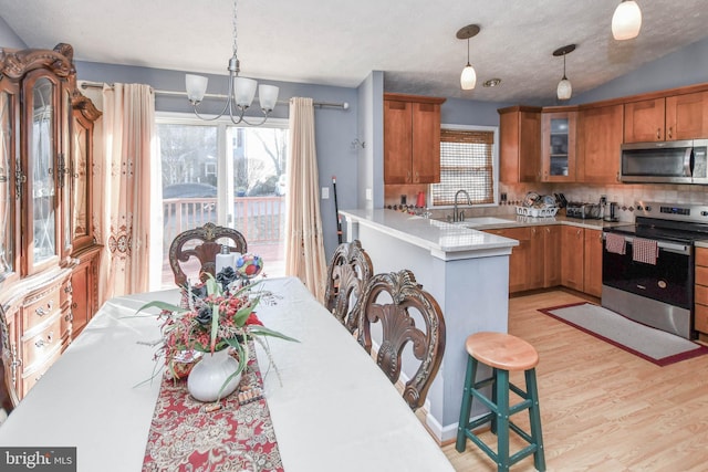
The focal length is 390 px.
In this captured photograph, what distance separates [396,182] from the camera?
4.07 meters

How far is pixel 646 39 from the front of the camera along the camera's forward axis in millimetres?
3641

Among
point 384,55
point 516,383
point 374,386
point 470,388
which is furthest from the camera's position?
point 384,55

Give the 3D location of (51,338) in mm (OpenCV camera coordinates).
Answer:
(-1836, 624, 2379)

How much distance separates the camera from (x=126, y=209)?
3359 millimetres

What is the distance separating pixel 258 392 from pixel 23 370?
177 centimetres

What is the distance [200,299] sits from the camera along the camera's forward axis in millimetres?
1140

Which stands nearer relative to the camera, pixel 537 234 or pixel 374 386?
pixel 374 386

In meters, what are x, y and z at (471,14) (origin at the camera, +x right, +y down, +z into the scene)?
(0.88, -1.65, 2.93)

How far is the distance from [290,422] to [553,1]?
10.9 ft

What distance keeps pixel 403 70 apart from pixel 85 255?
10.4 ft

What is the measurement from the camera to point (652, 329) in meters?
3.58

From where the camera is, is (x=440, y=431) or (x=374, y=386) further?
(x=440, y=431)

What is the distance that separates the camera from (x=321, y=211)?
4.09 metres

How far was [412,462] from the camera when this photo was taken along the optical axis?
86 cm

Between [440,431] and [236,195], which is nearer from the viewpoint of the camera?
[440,431]

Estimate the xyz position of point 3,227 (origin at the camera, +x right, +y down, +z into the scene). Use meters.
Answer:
(-1.74, -0.04, 1.95)

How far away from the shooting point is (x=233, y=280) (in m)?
1.57

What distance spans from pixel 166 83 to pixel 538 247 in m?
4.25

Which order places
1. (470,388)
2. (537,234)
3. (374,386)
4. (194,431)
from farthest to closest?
1. (537,234)
2. (470,388)
3. (374,386)
4. (194,431)

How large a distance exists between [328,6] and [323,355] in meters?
2.37

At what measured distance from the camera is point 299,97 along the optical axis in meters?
3.85

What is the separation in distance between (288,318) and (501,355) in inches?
40.1
